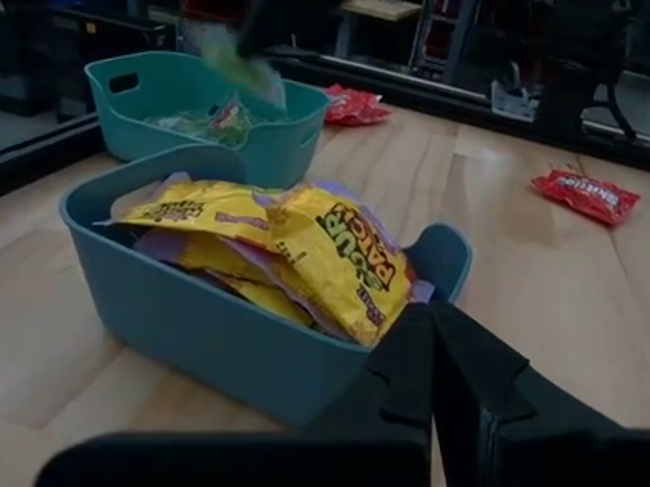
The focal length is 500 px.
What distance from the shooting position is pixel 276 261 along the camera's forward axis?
180 millimetres

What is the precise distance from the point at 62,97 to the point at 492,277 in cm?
257.2

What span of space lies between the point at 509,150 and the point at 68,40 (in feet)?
7.454

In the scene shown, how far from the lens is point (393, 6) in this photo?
92.06 inches

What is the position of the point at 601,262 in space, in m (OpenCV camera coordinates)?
(0.202, 0.014, 0.342)

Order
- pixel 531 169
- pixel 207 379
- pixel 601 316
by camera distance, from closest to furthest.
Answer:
pixel 207 379, pixel 601 316, pixel 531 169

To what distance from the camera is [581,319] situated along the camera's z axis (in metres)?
0.280

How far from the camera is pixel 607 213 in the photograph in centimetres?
40.0

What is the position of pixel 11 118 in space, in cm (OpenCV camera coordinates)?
(-142.7, -57.4, 241.4)

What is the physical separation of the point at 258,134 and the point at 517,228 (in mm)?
205

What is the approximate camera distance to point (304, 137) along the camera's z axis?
0.333 meters

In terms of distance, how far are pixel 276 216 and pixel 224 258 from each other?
0.102 ft

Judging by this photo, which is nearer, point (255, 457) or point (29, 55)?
point (255, 457)

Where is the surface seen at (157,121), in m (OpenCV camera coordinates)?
(-0.128, -0.094, 0.398)

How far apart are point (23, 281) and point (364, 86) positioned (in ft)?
1.522

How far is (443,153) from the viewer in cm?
48.3

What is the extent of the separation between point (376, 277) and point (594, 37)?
47.0 cm

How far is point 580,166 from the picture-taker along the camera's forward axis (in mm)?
524

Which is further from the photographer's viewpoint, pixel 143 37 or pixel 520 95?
pixel 143 37

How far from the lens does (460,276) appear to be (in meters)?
0.196

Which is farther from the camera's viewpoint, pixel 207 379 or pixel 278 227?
pixel 207 379

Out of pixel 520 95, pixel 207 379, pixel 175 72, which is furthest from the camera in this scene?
pixel 520 95

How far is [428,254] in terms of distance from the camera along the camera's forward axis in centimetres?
23.0
